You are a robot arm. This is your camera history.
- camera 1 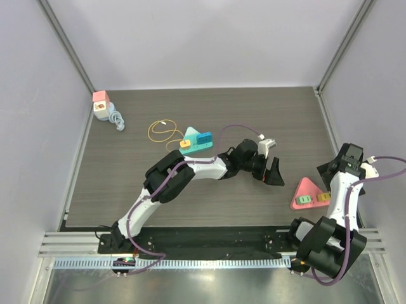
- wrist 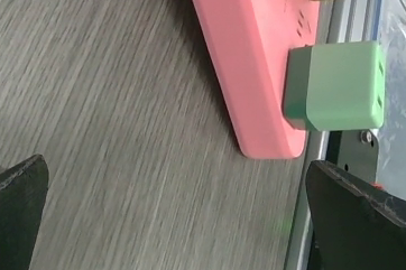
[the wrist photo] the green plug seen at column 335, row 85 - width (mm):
49
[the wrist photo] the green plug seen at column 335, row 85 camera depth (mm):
219
